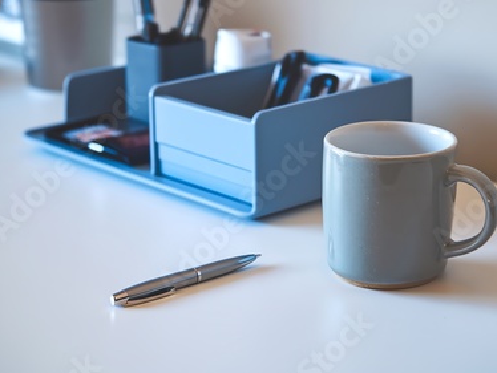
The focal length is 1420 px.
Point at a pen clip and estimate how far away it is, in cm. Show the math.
Pixel: (150, 295)
Endpoints: (126, 303), (176, 288)
Size in pixels = √((176 - 126)² + (303 - 288)²) = 52 px
True size ≈ 3.1 cm
Distance from the camera = focal length × true size / size in pixels = 1420 × 3.1 / 52 = 84.7 cm
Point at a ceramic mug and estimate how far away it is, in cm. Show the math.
Pixel: (396, 202)
Endpoints: (383, 121), (407, 287)
Size in pixels = √((407 - 383)² + (287 - 121)²) = 168 px
True size ≈ 10.2 cm
Distance from the camera = focal length × true size / size in pixels = 1420 × 10.2 / 168 = 86.2 cm
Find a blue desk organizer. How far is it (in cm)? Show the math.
Pixel: (235, 134)
Endpoints: (28, 134), (411, 118)
Size in pixels = √((411 - 28)² + (134 - 118)²) = 383 px
True size ≈ 26.9 cm
Distance from the camera = focal length × true size / size in pixels = 1420 × 26.9 / 383 = 99.7 cm
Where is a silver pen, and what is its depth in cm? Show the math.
Pixel: (180, 280)
Endpoints: (112, 301), (259, 255)
Size in pixels = √((259 - 112)² + (301 - 255)²) = 154 px
True size ≈ 9.5 cm
Distance from the camera = focal length × true size / size in pixels = 1420 × 9.5 / 154 = 87.6 cm
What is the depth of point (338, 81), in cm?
104.7
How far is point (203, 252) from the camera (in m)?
0.93
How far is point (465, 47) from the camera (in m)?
1.06
